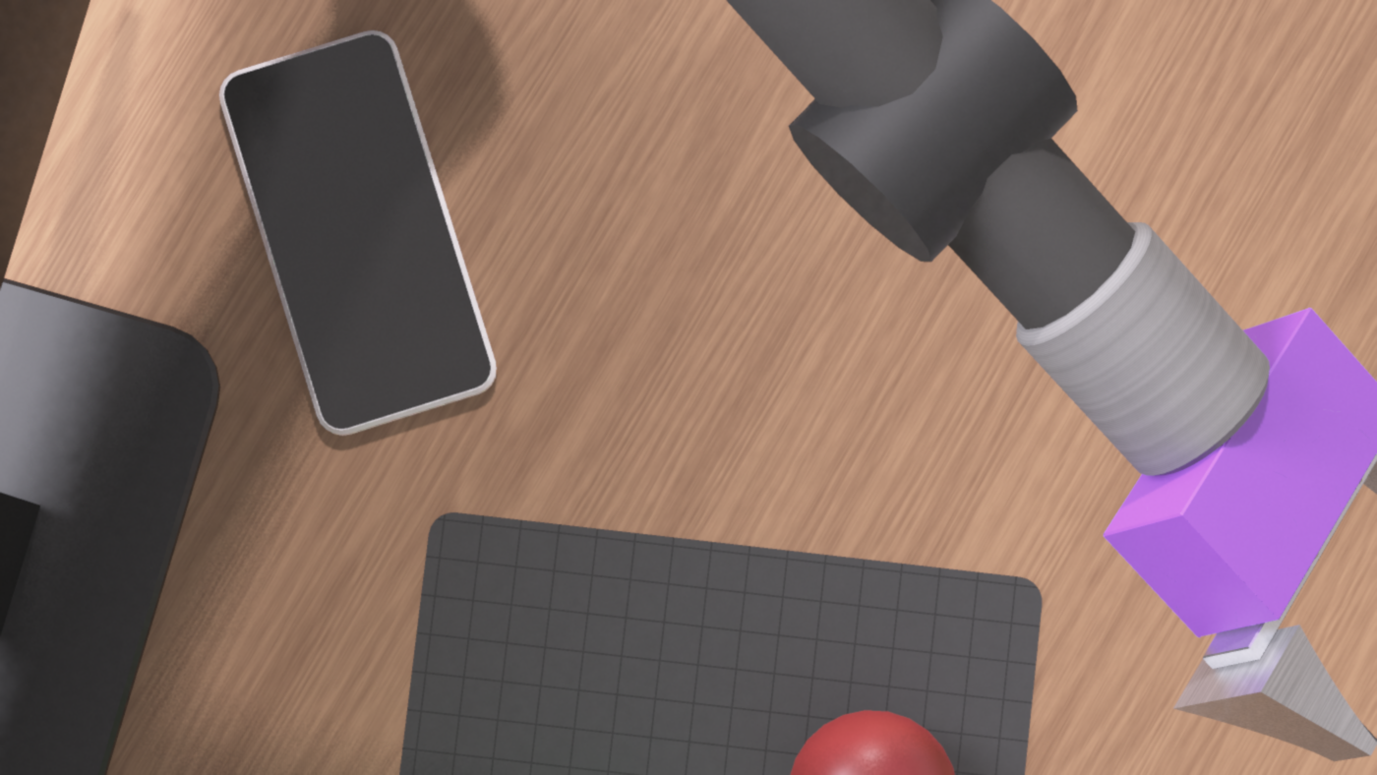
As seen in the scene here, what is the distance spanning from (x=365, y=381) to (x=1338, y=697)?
0.430m

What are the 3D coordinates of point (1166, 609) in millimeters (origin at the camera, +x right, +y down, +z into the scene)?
(190, 88, 1272)

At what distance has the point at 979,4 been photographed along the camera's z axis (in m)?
0.970

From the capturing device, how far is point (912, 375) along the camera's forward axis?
1280 millimetres

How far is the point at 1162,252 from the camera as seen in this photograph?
3.282 ft

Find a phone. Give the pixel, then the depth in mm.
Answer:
(357, 232), 1273 mm

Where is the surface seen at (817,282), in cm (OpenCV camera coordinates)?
(5.2, -4.2, 128.3)

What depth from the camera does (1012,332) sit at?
4.206ft

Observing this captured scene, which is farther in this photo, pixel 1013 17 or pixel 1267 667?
pixel 1013 17

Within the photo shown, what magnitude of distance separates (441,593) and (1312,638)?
34.7cm

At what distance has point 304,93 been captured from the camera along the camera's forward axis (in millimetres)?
1278

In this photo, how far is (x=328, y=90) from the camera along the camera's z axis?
1278 millimetres

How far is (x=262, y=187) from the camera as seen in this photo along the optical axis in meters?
1.274

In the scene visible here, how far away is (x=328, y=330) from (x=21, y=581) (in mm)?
155

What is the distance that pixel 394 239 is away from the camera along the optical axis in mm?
1273

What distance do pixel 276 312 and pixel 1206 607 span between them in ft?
1.416

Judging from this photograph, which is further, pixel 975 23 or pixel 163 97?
pixel 163 97
